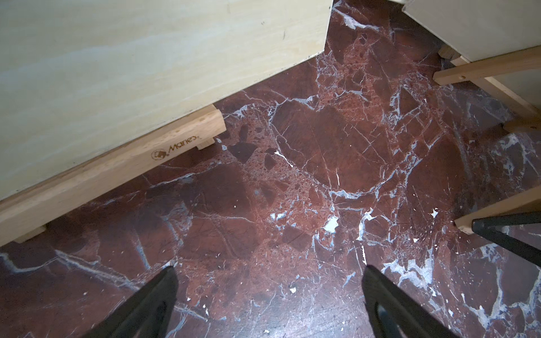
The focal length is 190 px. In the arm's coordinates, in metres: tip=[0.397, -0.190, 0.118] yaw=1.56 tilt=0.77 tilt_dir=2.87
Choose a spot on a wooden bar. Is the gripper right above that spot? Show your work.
Wooden bar: pixel (46, 201)
Spot straight below the gripper: (245, 249)
Error right in the image ≈ -0.133 m
Error up in the image ≈ 0.038 m
Image right, in the arm's axes = (cos(yaw), sin(yaw)) = (cos(1.56), sin(1.56)) = (0.011, 1.000)
Image up, in the arm's axes = (-sin(yaw), cos(yaw)) = (-1.000, 0.011)
Move = error right × image right + error up × image up = -0.133 × (0.011, 1.000) + 0.038 × (-1.000, 0.011) = (-0.039, -0.133) m
Goal = tip + move = (0.397, -0.190) + (-0.039, -0.133) = (0.358, -0.323) m
Length of the move = √((-0.039)² + (-0.133)²) = 0.139 m
Lined up (within 0.02 m)? 0.139 ≥ 0.02, so no
